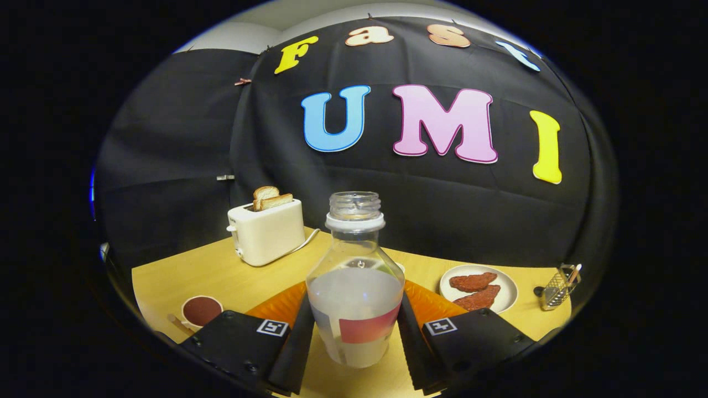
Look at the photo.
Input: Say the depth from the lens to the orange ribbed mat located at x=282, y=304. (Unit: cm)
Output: Roughly 9.5 cm from the viewpoint.
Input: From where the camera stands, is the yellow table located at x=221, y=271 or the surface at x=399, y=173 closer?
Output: The yellow table located at x=221, y=271 is closest.
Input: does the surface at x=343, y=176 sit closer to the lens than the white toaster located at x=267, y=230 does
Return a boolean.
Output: False
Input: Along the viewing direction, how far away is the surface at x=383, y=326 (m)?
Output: Roughly 0.088 m.
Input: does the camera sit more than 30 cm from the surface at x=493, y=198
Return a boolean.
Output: True
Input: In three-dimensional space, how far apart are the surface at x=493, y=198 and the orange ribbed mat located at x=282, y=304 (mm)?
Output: It's about 588 mm.
